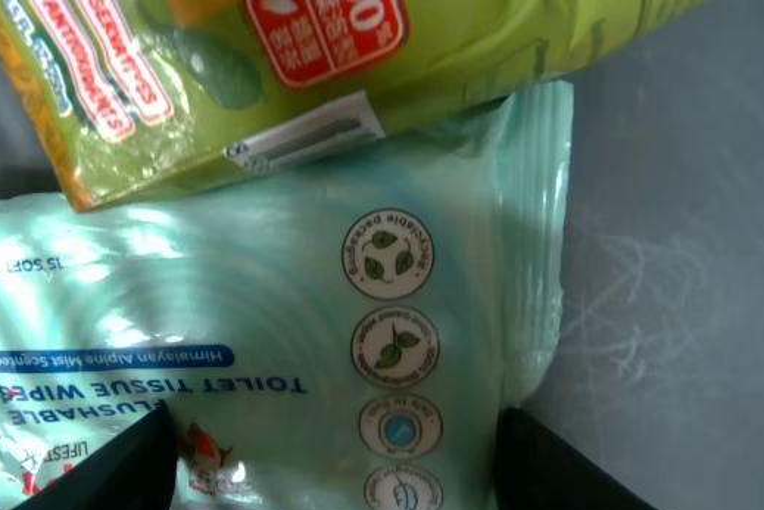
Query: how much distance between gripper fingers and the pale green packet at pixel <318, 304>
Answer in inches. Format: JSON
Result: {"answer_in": 1.3}
